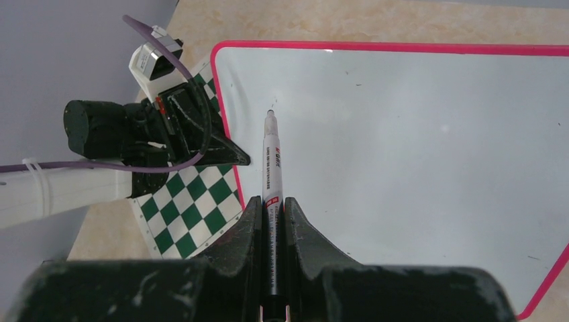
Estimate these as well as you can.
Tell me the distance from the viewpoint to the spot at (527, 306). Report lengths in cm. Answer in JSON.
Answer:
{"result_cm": 28.2}
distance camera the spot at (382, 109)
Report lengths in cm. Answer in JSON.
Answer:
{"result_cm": 24.2}
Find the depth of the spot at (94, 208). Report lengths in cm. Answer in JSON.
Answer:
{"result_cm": 63.0}
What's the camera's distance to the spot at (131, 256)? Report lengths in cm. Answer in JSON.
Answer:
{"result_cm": 55.9}
